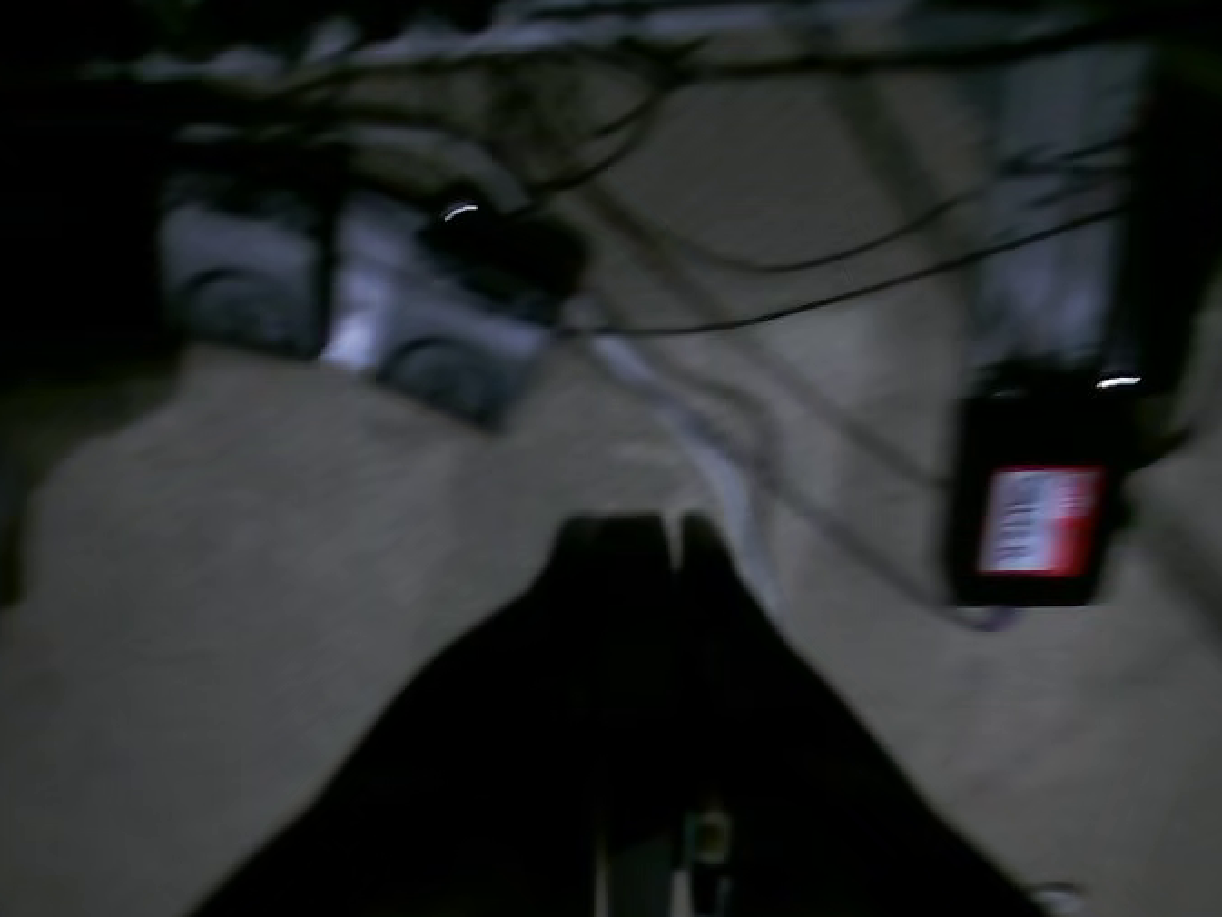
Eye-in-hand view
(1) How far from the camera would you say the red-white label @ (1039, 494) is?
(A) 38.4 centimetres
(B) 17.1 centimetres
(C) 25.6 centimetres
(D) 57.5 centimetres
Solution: D
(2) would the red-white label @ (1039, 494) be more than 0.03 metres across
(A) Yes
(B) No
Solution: A
